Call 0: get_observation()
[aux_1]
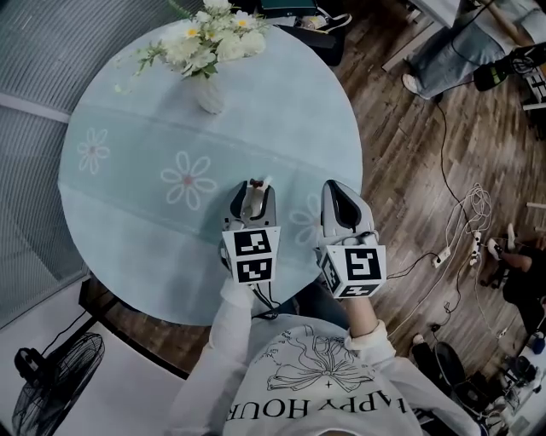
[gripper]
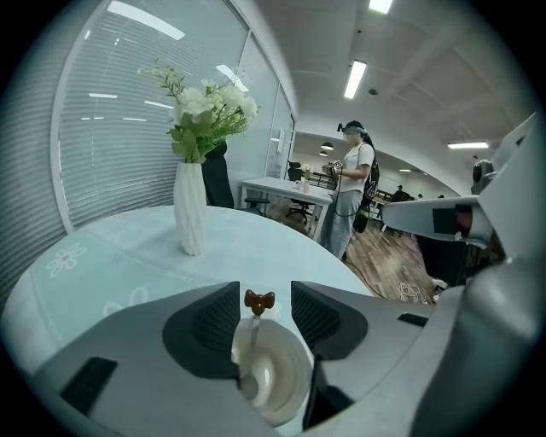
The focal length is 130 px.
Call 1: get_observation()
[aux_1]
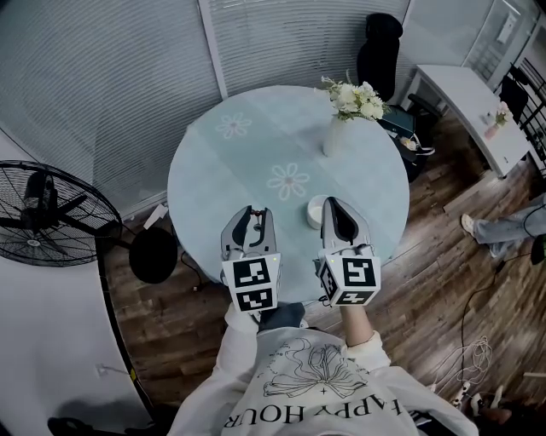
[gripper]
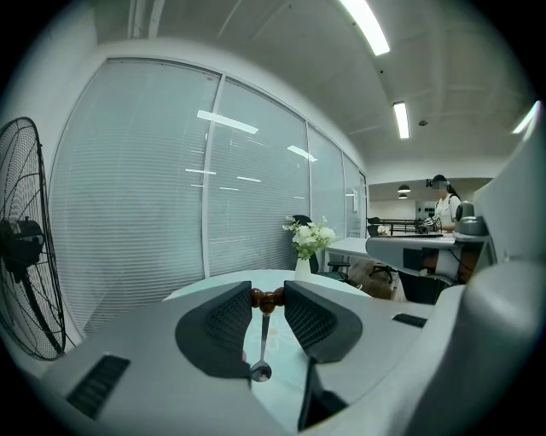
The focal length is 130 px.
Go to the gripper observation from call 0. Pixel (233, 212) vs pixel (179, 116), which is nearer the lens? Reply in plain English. Between pixel (179, 116) and pixel (233, 212), the nearer to the camera turns out to be pixel (179, 116).
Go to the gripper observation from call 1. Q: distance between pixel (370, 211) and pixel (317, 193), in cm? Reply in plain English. A string stretched from pixel (370, 211) to pixel (317, 193) would measure 351.4 centimeters.
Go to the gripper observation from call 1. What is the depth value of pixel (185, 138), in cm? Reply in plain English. From where the picture was taken, pixel (185, 138) is about 65.1 centimeters away.
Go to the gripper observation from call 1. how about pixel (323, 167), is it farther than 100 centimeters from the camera yes
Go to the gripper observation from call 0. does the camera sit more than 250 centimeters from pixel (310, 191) no
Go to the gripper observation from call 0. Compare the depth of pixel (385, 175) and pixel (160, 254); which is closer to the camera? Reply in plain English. Of pixel (160, 254) and pixel (385, 175), the one nearer the lens is pixel (160, 254).
